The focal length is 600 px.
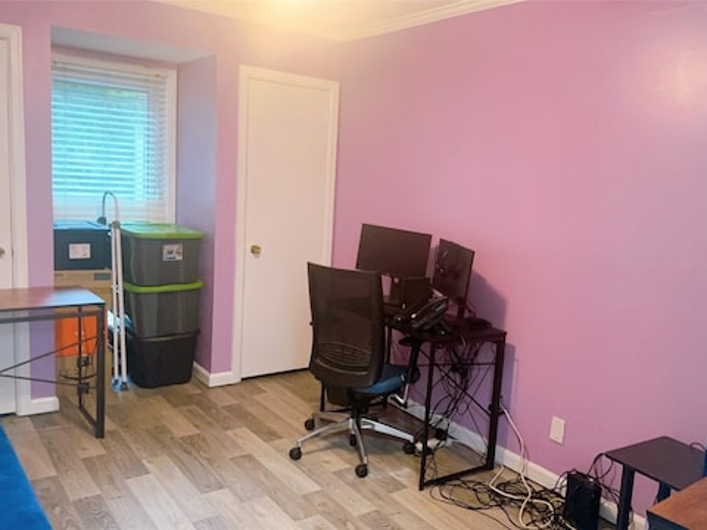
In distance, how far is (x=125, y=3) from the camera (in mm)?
3631

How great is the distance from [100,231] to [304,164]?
1.44m

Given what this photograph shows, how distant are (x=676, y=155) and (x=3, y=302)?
3.25 metres

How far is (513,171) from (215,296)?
2.18 meters

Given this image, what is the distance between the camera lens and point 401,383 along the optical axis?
3170 mm

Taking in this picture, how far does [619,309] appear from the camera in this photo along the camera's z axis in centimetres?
266

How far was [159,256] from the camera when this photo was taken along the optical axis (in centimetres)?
403

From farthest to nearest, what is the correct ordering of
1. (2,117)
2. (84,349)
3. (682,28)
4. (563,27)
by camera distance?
(84,349) > (2,117) > (563,27) > (682,28)

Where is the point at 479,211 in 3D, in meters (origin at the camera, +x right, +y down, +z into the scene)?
(0.71, -0.30, 3.36)

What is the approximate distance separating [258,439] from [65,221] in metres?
2.16

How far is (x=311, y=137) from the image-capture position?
435 cm

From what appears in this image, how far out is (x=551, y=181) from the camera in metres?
2.94

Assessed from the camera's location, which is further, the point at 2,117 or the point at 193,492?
the point at 2,117

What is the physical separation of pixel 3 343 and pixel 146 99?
2013 mm

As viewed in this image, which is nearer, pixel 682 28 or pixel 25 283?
pixel 682 28

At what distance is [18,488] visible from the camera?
2134mm

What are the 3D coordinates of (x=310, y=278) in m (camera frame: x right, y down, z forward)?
(-0.23, 0.07, 3.19)

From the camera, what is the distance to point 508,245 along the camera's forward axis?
3181 mm

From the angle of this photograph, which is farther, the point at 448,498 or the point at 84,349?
the point at 84,349

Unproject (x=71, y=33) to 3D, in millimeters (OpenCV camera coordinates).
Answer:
(-1657, -1368, 3648)

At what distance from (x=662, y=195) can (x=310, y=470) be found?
7.02ft

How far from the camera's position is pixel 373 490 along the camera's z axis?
2.94 meters

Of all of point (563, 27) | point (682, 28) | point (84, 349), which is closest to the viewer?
point (682, 28)
